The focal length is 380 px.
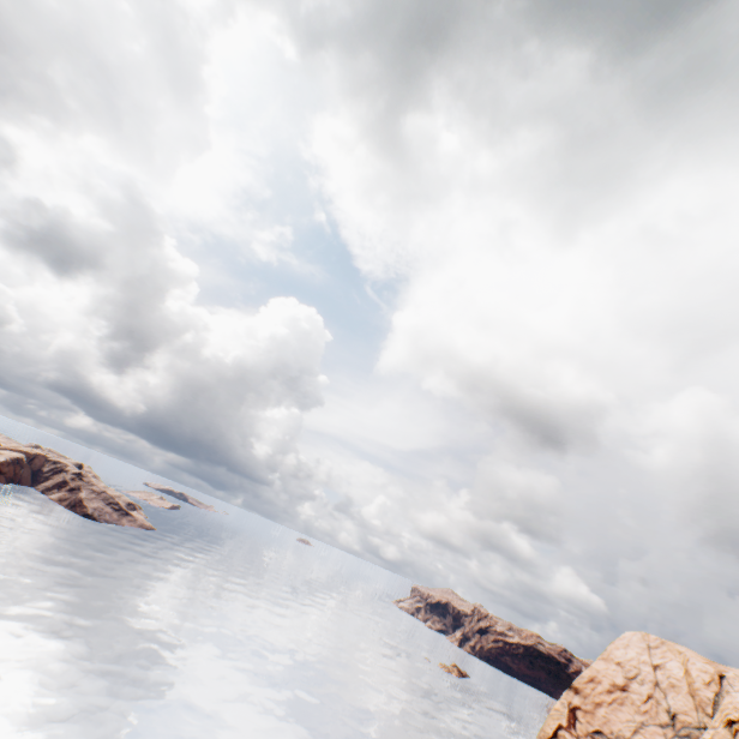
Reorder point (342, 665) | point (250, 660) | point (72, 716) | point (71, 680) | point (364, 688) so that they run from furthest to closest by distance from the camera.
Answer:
point (342, 665), point (364, 688), point (250, 660), point (71, 680), point (72, 716)

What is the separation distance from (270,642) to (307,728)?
26.9 metres

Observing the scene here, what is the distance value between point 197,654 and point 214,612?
21604 millimetres

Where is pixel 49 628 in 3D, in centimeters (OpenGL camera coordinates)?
(-3933, -3184, -4733)

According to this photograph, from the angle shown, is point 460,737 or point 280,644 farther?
point 280,644

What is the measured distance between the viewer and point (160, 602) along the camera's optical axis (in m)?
69.4

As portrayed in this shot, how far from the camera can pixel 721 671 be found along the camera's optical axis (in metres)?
73.5

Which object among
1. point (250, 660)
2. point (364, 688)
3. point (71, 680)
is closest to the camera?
point (71, 680)

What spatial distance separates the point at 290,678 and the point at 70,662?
3201 cm

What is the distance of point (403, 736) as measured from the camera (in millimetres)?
56222

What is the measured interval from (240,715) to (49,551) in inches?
2103

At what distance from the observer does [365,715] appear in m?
57.8

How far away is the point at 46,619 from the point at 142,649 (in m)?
12.3

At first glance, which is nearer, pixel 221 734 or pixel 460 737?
pixel 221 734

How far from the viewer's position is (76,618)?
52.1 meters

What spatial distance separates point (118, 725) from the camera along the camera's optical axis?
3584 centimetres

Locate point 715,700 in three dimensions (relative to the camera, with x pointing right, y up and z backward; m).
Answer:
(65.19, -62.18, -70.42)

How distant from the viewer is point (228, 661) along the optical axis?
5740 cm

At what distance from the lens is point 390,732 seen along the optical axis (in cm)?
5573

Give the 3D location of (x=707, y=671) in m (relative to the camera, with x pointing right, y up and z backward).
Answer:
(67.14, -59.91, -74.43)

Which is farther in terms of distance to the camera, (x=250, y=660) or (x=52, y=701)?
(x=250, y=660)

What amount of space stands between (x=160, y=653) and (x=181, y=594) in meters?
29.4

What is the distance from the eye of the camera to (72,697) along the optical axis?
3706 centimetres
